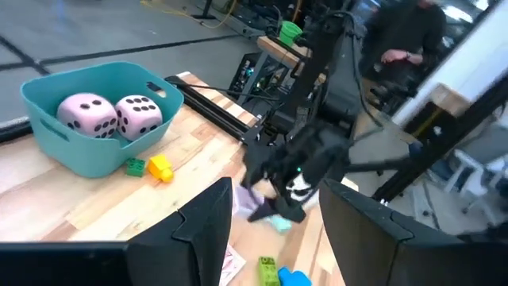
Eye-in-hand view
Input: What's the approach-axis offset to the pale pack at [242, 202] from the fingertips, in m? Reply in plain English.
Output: For the fingertips to be even with the pale pack at [242, 202], the arm must advance 0.310 m.
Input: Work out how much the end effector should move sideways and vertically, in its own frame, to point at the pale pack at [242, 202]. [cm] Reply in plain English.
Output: Aligning the claw with the pale pack at [242, 202] in the tool frame takes 3.5 cm left and 20.2 cm down.
